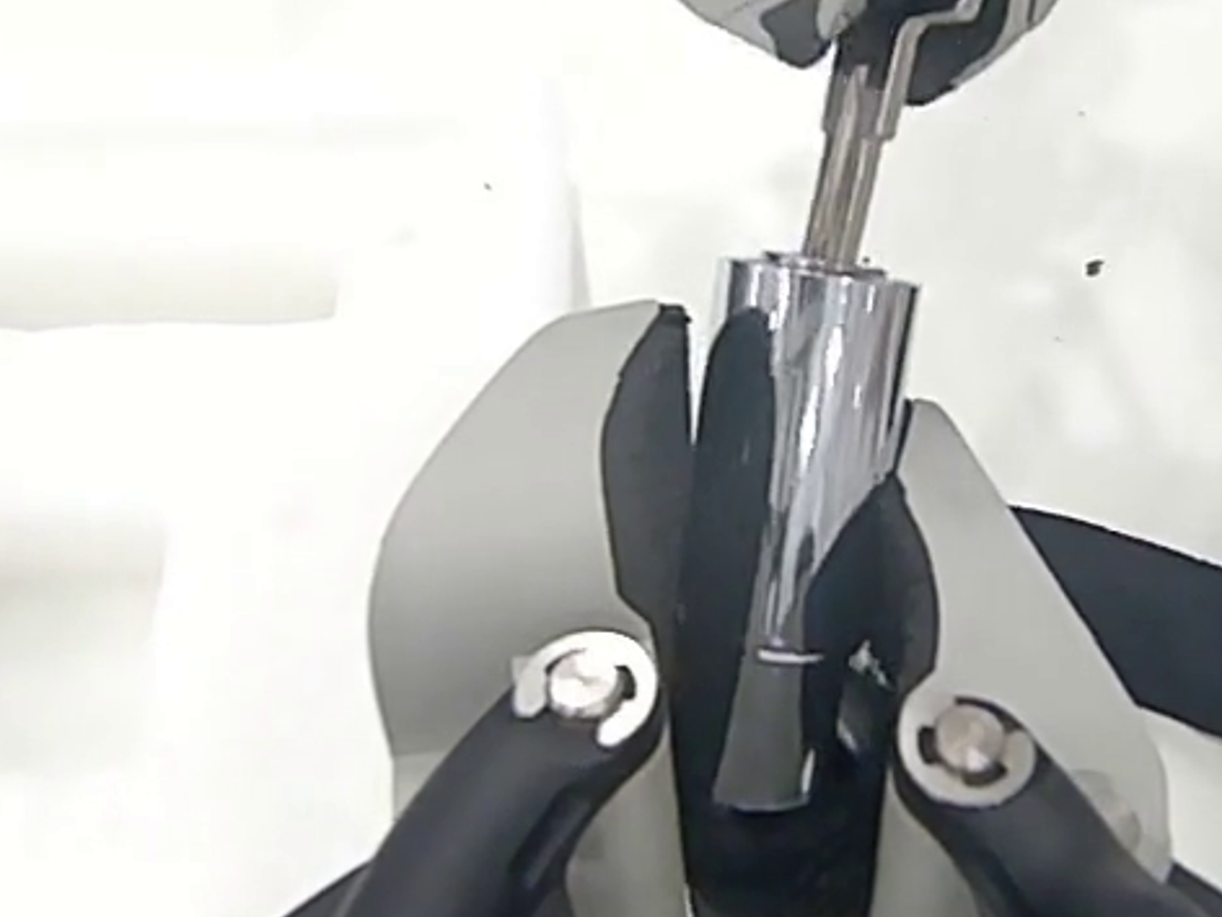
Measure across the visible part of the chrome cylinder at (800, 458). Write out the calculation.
Real size ≈ 4.8 cm
Edge pixels: (759, 810), (823, 262)
Size in pixels = √((823 - 759)² + (810 - 262)²) = 552 px
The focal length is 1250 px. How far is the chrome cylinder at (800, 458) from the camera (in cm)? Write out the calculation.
Distance from the camera = focal length · real size / size in pixels = 1250 · 4.8 / 552 = 10.9 cm
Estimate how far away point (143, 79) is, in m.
0.29
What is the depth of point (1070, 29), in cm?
40.6
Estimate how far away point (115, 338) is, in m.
0.26
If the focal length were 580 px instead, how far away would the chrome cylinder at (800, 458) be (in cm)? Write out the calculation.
Distance from the camera = focal length · real size / size in pixels = 580 · 4.8 / 552 = 5.0 cm
